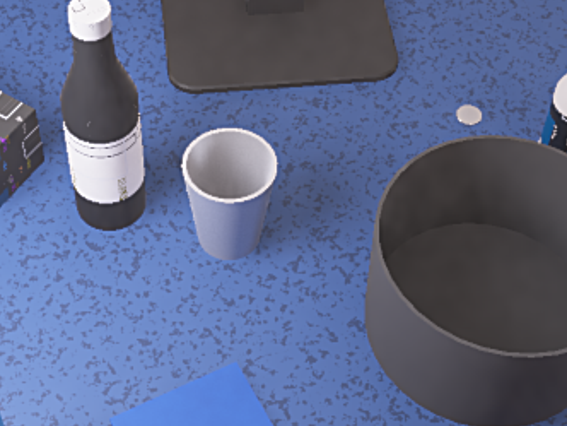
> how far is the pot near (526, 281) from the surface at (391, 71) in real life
0.251 metres
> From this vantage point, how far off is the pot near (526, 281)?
1.018 metres
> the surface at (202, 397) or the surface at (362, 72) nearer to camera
the surface at (202, 397)
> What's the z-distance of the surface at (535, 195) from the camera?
1.005 metres
